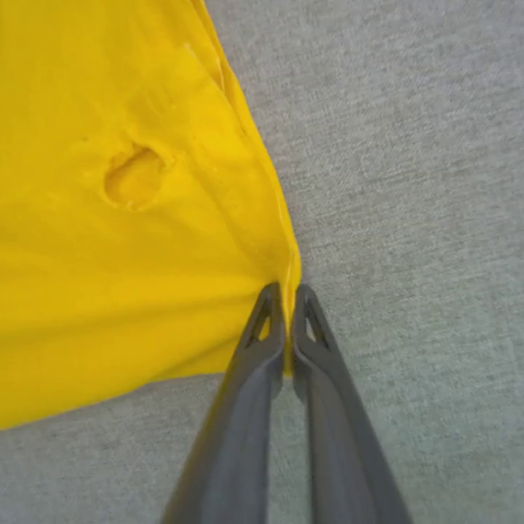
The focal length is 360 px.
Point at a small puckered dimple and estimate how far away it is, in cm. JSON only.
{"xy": [133, 175], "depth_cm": 10.4}
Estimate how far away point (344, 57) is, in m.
0.097
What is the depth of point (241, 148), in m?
0.098
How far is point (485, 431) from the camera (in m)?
0.098
